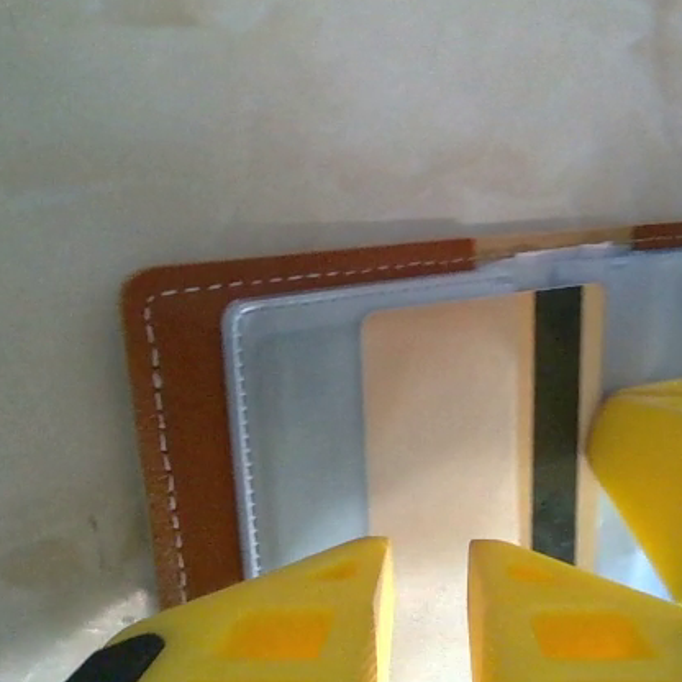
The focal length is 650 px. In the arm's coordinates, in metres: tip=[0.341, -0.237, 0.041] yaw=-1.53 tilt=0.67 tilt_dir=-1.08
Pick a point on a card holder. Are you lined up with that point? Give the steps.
Card holder: pixel (182, 430)
Spot straight below the gripper: (363, 519)
Gap right in the image ~ -0.028 m
Gap up in the image ~ 0.021 m
Image right, in the arm's axes = (cos(yaw), sin(yaw)) = (cos(-1.53), sin(-1.53)) = (0.041, -0.999)
Image up, in the arm's axes = (-sin(yaw), cos(yaw)) = (0.999, 0.041)
Move = gap right * image right + gap up * image up = -0.028 * (0.041, -0.999) + 0.021 * (0.999, 0.041) = (0.020, 0.029) m
Target = tip + move = (0.341, -0.237) + (0.020, 0.029) = (0.361, -0.208) m
Length of the move = sqrt(0.020**2 + 0.029**2) = 0.035 m
Lined up (within 0.02 m)? 0.035 >= 0.02, so no
